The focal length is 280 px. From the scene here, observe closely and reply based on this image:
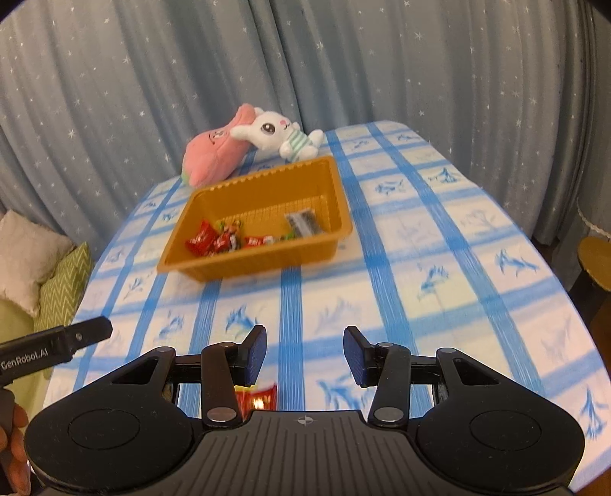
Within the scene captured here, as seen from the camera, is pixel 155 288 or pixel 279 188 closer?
pixel 155 288

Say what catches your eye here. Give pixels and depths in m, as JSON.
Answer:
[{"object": "red snack packet", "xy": [262, 397], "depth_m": 0.247}, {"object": "tray", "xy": [336, 193], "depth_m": 0.381}]

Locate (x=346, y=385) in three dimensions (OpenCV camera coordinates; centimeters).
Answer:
(4.0, 11.7, 25.5)

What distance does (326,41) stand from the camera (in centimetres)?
58.6

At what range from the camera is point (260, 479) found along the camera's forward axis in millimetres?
39

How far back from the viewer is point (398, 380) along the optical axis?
0.229 ft

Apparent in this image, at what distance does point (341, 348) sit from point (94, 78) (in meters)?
1.02

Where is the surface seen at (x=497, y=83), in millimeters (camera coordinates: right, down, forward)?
(679, -640, 681)

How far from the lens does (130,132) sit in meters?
0.73

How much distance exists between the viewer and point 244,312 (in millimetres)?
355

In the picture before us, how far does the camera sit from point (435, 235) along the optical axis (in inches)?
14.43

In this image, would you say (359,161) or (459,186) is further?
(359,161)

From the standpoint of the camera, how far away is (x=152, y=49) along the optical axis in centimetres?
56.3

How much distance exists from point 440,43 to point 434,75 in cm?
11.3

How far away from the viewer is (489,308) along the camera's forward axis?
0.27 metres

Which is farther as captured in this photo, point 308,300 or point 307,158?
point 307,158

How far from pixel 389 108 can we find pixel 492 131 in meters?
0.45

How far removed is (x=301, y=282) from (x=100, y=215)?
1020mm
